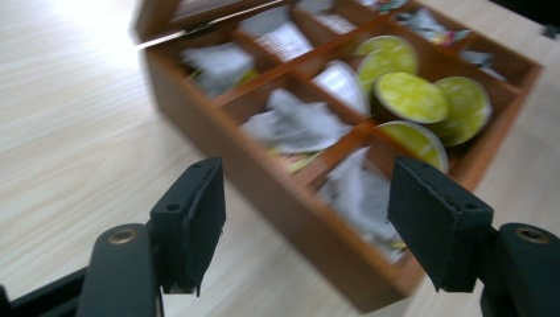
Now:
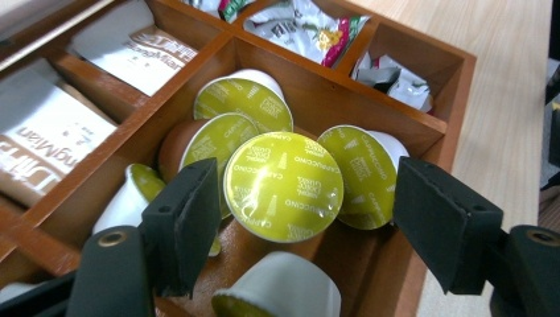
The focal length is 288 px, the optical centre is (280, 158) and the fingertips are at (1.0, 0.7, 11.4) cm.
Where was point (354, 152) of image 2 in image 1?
[456, 93]
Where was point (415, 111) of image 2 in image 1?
[498, 81]
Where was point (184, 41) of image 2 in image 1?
[348, 20]
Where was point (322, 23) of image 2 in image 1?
[438, 29]
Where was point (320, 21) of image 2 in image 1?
[437, 28]
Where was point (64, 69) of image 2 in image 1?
[294, 13]
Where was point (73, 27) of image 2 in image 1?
out of view
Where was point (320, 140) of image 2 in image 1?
[434, 83]
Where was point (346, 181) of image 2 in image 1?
[449, 107]
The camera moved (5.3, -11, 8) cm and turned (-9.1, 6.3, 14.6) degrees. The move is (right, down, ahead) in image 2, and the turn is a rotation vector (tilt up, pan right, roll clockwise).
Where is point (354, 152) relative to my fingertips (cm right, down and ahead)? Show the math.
Same point in image 1: (456, 93)
Lens distortion: small
Without the rotation = (456, 93) rotated by (9.1, -6.3, -14.6) degrees = (397, 9)
Parallax in y = 9 − 152 = -143 px
Pixels from centre = 9 − 158 = -149 px
Depth = (focal length × move down − pixels from centre × move ahead) / parallax = (288 × (-11) − (-149) × 8) / (-143) = (-3168 − (-1192)) / (-143) = -1976 / (-143) = 13.8 cm
Right of the camera = (x − centre x) × depth / focal length = (354 − 280) × 13.8 / 288 = 3.5 cm
Down from the camera = (y − centre y) × depth / focal length = (152 − 158) × 13.8 / 288 = -0.3 cm
From the fingertips = (right, down, depth) − fingertips = (3.5, -0.3, 13.8) − (1.0, 0.7, 11.4) = (2.5, -1.0, 2.4) cm
Would closing now pinch that exact spot? no
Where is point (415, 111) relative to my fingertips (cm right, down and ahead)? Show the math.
Same point in image 1: (498, 81)
Lens distortion: small
Without the rotation = (498, 81) rotated by (9.1, -6.3, -14.6) degrees = (434, -13)
Parallax in y = -13 − 111 = -124 px
Pixels from centre = -13 − 158 = -171 px
Depth = (focal length × move down − pixels from centre × move ahead) / parallax = (288 × (-11) − (-171) × 8) / (-124) = (-3168 − (-1368)) / (-124) = -1800 / (-124) = 14.5 cm
Right of the camera = (x − centre x) × depth / focal length = (415 − 280) × 14.5 / 288 = 6.8 cm
Down from the camera = (y − centre y) × depth / focal length = (111 − 158) × 14.5 / 288 = -2.4 cm
From the fingertips = (right, down, depth) − fingertips = (6.8, -2.4, 14.5) − (1.0, 0.7, 11.4) = (5.8, -3.1, 3.1) cm
Would closing now pinch that exact spot? no
